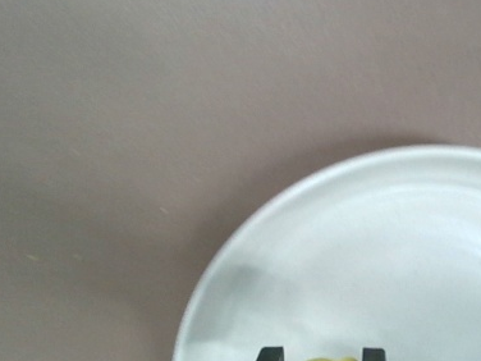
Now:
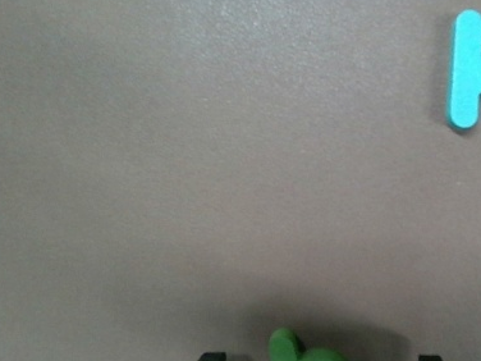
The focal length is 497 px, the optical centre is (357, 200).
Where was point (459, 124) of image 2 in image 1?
out of view
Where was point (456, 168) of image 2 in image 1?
out of view
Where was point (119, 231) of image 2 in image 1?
out of view
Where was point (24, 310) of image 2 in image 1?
out of view
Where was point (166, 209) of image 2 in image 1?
out of view
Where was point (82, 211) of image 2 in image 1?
out of view
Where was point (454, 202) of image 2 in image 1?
out of view
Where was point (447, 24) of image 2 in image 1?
out of view
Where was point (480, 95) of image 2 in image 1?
out of view
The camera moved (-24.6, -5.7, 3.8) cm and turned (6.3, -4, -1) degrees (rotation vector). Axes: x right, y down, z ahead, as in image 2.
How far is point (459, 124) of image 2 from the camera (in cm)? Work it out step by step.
Match in image 1: out of view, so can't triangulate
Depth by eye ~ 15.1 cm
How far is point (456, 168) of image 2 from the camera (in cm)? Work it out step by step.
Match in image 1: out of view, so can't triangulate
Depth by eye ~ 16.0 cm
